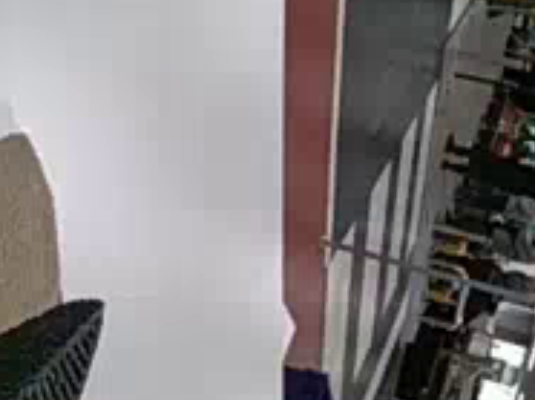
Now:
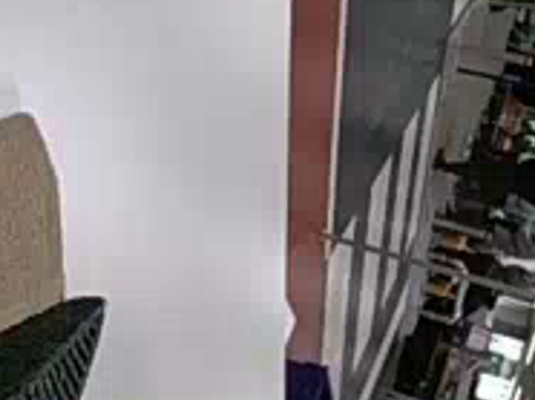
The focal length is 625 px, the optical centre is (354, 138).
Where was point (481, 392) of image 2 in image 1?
[484, 399]
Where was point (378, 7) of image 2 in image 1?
[375, 13]
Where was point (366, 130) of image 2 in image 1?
[365, 136]
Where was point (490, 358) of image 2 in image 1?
[492, 364]
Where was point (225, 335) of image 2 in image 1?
[222, 339]
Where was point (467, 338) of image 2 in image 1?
[468, 344]
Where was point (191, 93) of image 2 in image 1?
[183, 93]
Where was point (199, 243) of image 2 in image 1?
[194, 245]
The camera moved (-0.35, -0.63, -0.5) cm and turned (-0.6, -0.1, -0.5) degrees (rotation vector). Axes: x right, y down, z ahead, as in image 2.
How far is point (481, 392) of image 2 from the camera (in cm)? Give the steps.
In image 1: (484, 399)
Lens distortion: small
Corrected for the turn = (484, 399) rotated by (0.6, 0.1, 0.5) degrees = (482, 393)
Disparity in x = 482 − 481 = 1 px, too small to triangulate
Depth ≈ 886.2 cm
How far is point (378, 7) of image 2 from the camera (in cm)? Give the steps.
In image 1: (375, 13)
Lens distortion: small
Corrected for the turn = (375, 13) rotated by (0.6, 0.1, 0.5) degrees = (377, 6)
Disparity in x = 377 − 378 = -1 px, too small to triangulate
Depth ≈ 379.5 cm
